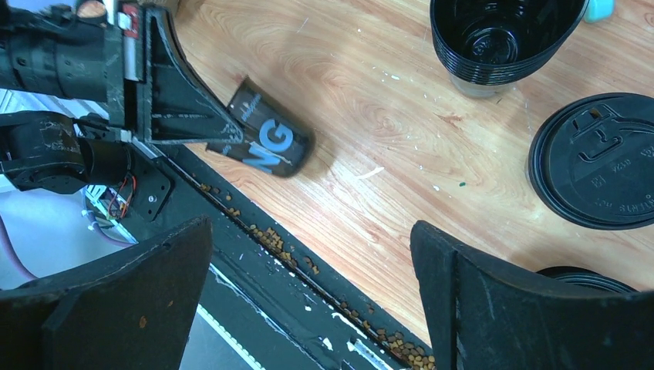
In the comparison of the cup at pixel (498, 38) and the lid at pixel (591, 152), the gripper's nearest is the lid.
